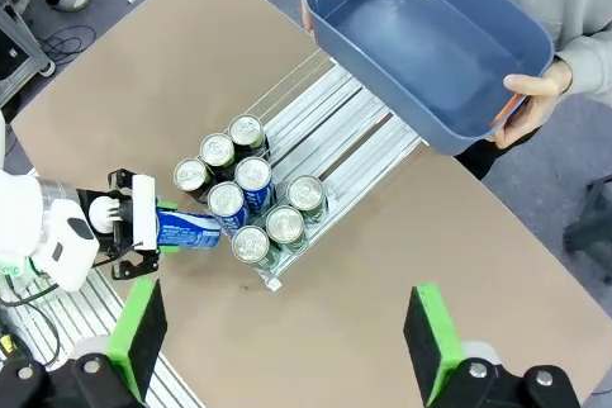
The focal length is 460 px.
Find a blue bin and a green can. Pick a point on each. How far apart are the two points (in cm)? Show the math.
Blue bin: pixel (423, 31), depth ≈ 61.7 cm
Green can: pixel (285, 223), depth ≈ 61.3 cm
Offset in the image plane ≈ 33.8 cm
Depth offset = 61.7 − 61.3 = 0.4 cm
Total distance = √(offset in the image plane² + depth offset²) = √(33.8² + 0.4²) = 33.8 cm
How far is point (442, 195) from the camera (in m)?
0.74
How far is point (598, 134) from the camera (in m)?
1.62
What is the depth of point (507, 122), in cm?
50.7
